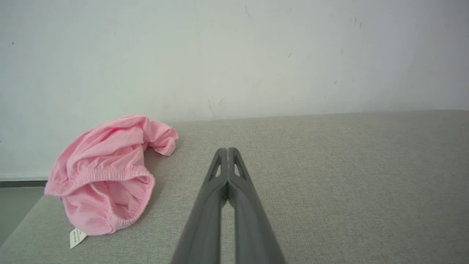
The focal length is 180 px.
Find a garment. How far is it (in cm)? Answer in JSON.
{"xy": [106, 176], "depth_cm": 23.2}
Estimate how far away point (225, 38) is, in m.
0.47
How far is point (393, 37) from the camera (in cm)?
47.2
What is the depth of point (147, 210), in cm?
24.5
